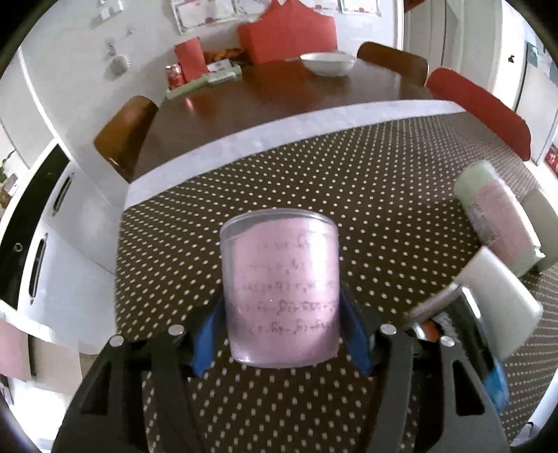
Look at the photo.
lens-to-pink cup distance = 9 cm
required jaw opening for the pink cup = 5 cm
